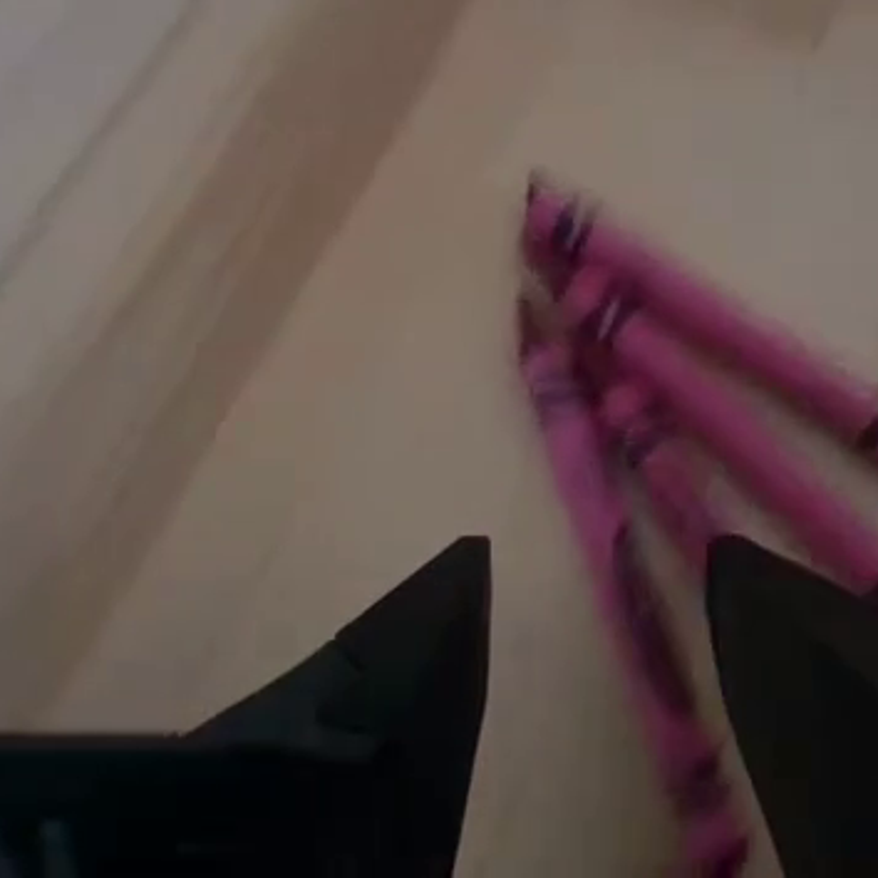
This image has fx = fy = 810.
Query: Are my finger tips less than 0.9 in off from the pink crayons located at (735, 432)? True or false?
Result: false
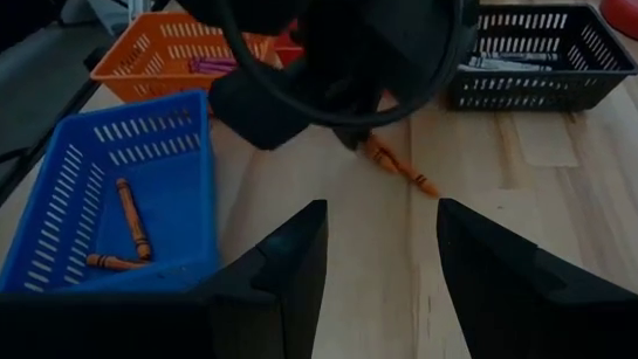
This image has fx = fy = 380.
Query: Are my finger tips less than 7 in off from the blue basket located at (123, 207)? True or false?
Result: false
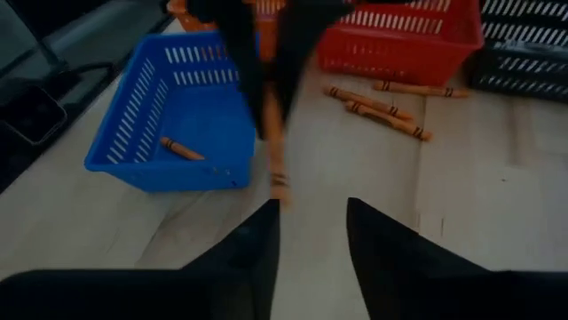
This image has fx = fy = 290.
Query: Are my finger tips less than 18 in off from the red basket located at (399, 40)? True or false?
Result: true
